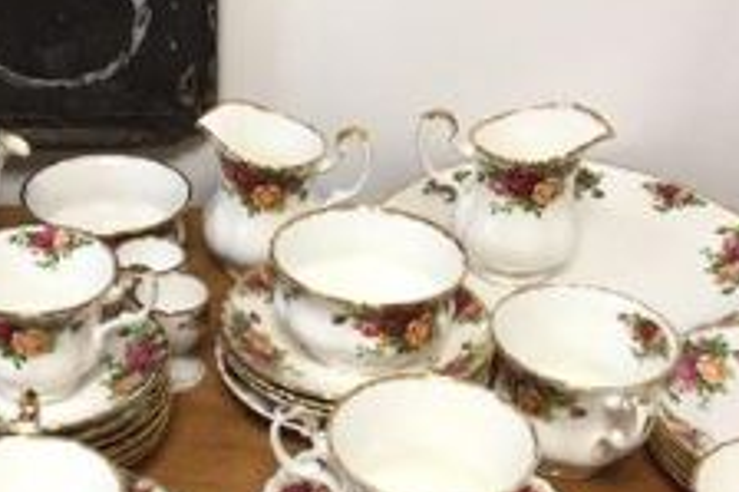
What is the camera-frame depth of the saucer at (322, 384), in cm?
94.0
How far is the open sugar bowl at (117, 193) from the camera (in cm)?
109.7
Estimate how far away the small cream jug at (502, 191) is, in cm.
103.8
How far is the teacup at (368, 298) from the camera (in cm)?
95.8
